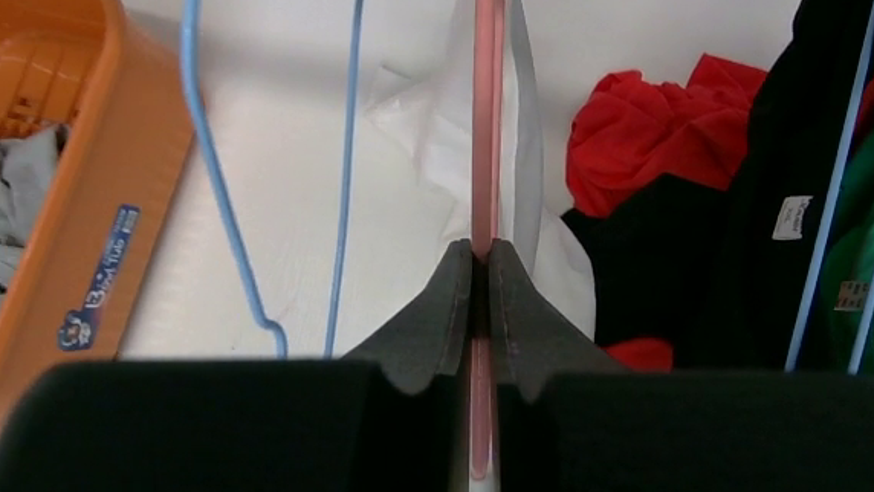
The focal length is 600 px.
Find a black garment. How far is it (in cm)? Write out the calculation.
Location: (648, 248)
Edges: (629, 338), (648, 185)
Apparent size = sqrt((648 - 629)^2 + (338 - 185)^2) = 154 px
Actual size: about 11.9 cm
Distance from the camera = focal length * actual size / apparent size = 600 * 11.9 / 154 = 46.4 cm
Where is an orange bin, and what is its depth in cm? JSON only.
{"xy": [75, 64], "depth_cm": 58.9}
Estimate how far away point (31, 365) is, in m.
0.422
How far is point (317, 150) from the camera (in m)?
0.575
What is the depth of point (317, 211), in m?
0.561
